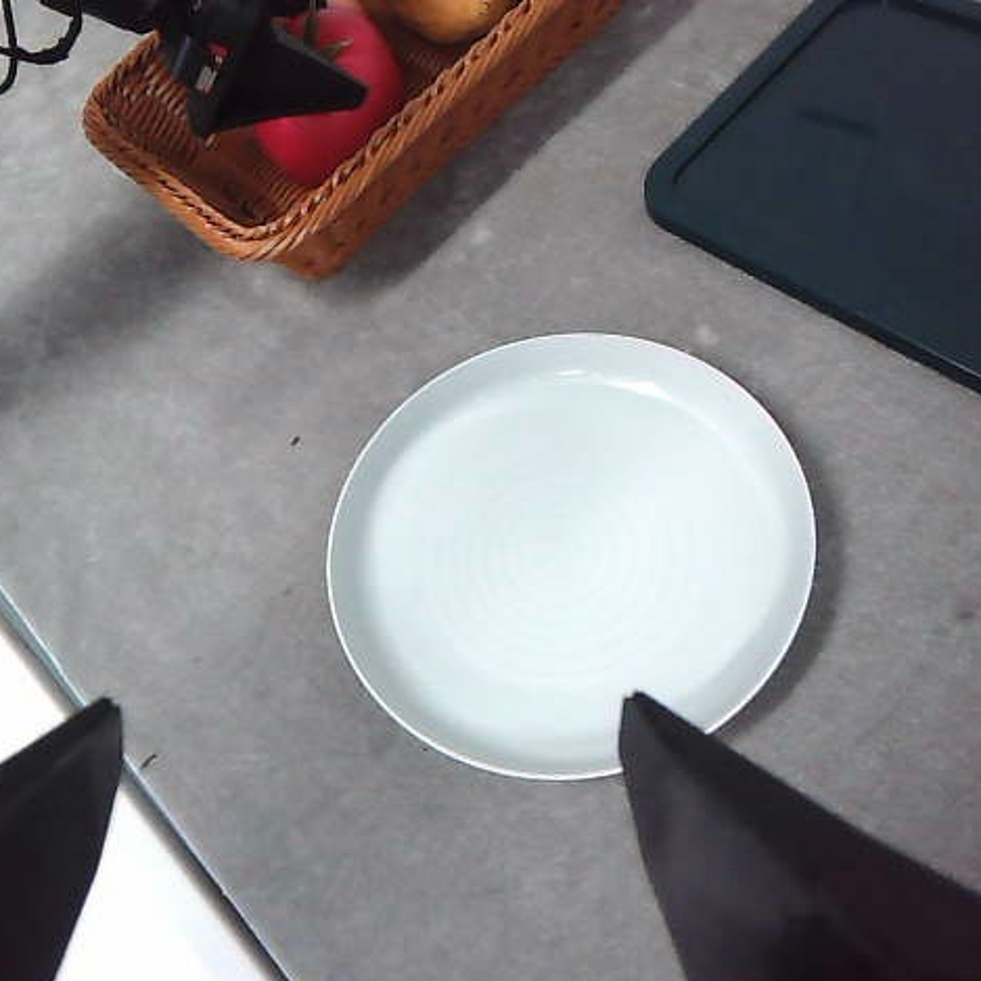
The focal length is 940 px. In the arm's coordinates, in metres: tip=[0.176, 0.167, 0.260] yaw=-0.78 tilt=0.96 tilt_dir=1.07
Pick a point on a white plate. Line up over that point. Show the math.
White plate: pixel (574, 549)
Spot straight below the gripper: (625, 938)
Gap right in the image ~ -0.001 m
Gap up in the image ~ 0.140 m
Image right, in the arm's axes = (cos(yaw), sin(yaw)) = (cos(-0.78), sin(-0.78)) = (0.711, -0.703)
Image up, in the arm's axes = (-sin(yaw), cos(yaw)) = (0.703, 0.711)
Move = gap right * image right + gap up * image up = -0.001 * (0.711, -0.703) + 0.140 * (0.703, 0.711) = (0.098, 0.100) m
Goal = tip + move = (0.176, 0.167) + (0.098, 0.100) = (0.274, 0.267) m
Length of the move = sqrt(0.098**2 + 0.100**2) = 0.140 m
Lined up already (within 0.02 m)? 0.140 >= 0.02, so no
